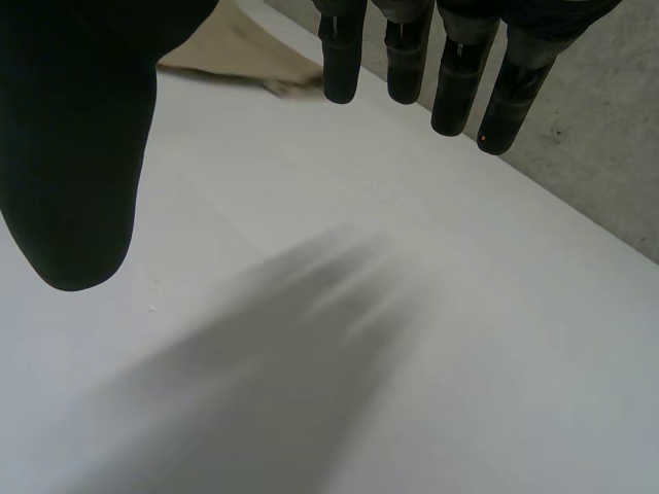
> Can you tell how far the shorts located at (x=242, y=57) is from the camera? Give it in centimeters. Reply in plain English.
It's 51.3 cm away.
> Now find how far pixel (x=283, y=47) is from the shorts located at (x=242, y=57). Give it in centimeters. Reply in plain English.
Roughly 12.3 cm.
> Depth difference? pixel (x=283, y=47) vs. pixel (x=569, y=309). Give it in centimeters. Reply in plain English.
Approximately 25.2 cm.
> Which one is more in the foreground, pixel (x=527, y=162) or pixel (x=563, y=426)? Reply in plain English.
Going with pixel (x=563, y=426).
